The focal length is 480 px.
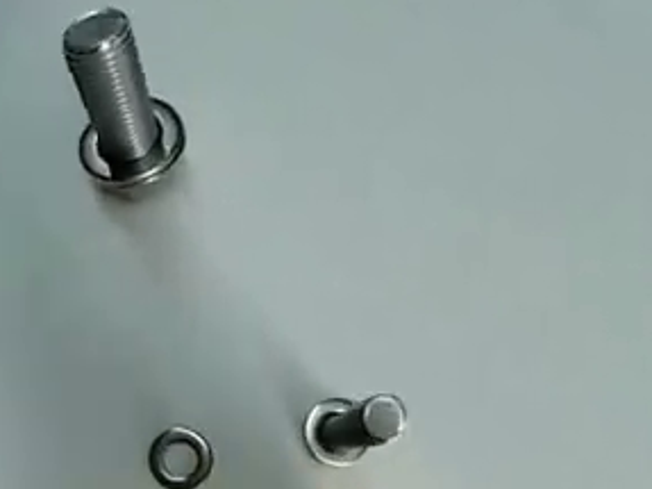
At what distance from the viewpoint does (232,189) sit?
6.69 inches

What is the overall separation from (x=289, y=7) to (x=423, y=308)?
15.9cm

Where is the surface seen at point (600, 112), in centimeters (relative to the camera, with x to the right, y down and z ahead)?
(15.0, -7.7, 22.4)

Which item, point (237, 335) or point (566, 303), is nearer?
point (237, 335)

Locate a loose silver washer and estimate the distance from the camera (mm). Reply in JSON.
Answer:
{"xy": [180, 458], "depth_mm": 130}

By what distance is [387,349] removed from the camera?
0.503ft

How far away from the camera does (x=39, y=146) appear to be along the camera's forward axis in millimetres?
169

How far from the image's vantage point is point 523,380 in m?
0.156

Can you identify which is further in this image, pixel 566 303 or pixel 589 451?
pixel 566 303

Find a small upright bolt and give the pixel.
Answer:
[353, 431]

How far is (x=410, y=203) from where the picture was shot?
17.8 cm

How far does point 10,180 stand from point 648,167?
0.998ft

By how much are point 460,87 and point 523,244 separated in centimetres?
8.0

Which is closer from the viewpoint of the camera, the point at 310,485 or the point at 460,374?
the point at 310,485

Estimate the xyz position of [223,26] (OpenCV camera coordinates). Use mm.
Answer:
(-45, -105, 207)

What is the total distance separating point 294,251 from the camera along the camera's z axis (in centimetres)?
16.3

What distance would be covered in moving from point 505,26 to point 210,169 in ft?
0.616

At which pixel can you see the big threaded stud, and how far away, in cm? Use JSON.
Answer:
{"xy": [112, 83], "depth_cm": 11.9}

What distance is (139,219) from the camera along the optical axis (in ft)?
0.527

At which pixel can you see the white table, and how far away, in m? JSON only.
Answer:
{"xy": [537, 171], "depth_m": 0.196}

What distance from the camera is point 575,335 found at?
166 mm
